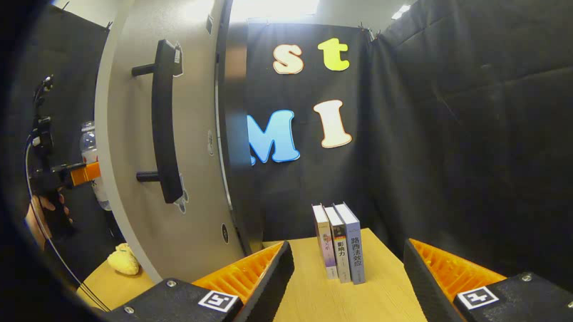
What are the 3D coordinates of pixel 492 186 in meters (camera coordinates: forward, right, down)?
(0.486, 0.612, 0.109)

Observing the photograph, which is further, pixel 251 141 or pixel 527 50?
pixel 251 141

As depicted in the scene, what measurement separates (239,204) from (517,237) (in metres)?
0.775

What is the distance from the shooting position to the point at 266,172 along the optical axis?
1174mm

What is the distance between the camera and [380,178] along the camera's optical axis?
3.586ft

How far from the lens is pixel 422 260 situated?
102mm

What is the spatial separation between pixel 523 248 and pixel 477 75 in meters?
0.644

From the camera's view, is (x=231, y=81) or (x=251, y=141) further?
(x=251, y=141)

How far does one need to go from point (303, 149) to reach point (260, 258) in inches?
42.13

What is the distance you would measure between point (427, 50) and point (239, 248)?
1019mm

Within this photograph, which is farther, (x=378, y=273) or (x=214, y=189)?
(x=378, y=273)

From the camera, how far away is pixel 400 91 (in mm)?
976

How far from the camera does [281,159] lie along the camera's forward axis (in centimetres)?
118.3

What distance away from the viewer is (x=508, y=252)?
1.302ft

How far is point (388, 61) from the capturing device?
1.053 meters

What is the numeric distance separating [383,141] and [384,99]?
0.271 meters

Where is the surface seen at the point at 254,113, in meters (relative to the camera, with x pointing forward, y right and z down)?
(1.194, -0.177, -0.279)

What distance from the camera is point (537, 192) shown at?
0.312m

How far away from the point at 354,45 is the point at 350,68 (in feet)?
0.735

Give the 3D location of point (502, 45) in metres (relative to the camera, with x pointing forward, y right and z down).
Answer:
(0.335, 0.573, -0.362)

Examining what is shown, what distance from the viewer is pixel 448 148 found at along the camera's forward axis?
2.259ft

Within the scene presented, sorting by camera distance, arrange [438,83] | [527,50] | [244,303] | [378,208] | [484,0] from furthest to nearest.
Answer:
[378,208] → [438,83] → [484,0] → [527,50] → [244,303]

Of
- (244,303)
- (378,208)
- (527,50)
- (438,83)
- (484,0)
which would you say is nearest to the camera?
(244,303)
